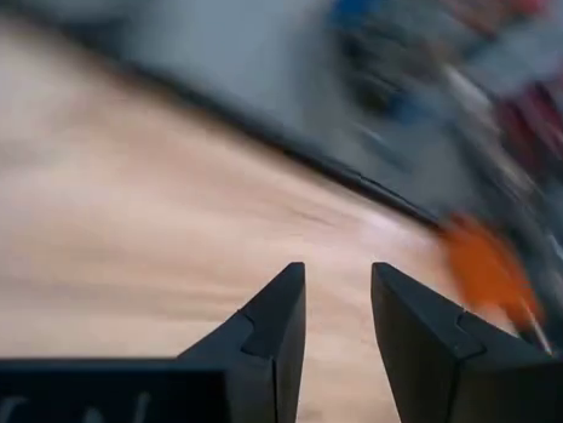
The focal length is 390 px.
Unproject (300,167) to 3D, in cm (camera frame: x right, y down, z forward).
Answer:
(2.1, -4.5, 40.3)

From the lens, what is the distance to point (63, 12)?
0.267m

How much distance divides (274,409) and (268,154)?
1.071ft

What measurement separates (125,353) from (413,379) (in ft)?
0.591

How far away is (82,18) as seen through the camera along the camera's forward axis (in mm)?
273

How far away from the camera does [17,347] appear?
182 mm

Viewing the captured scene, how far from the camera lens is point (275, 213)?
346mm

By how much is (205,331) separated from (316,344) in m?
0.103

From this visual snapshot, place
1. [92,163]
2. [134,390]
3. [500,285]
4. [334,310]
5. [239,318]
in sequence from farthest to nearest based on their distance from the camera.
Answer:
[500,285] → [334,310] → [92,163] → [239,318] → [134,390]

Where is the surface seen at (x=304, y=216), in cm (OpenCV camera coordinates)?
(2.2, 0.5, 37.2)

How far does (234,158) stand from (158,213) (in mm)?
99

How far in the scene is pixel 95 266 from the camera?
0.221m

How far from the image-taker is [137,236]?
24.6 centimetres

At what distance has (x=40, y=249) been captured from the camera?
0.206 metres

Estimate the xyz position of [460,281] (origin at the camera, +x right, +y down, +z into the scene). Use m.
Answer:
(0.271, 0.106, 0.574)

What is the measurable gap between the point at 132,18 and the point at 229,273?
0.653 feet

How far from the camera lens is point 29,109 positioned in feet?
0.768

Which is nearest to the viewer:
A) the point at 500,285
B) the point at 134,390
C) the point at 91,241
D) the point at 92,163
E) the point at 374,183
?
the point at 134,390

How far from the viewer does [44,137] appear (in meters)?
0.233

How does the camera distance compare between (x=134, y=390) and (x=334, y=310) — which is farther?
(x=334, y=310)

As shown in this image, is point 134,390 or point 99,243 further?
point 99,243

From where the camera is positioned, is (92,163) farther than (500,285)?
No

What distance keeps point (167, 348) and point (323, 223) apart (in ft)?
0.672
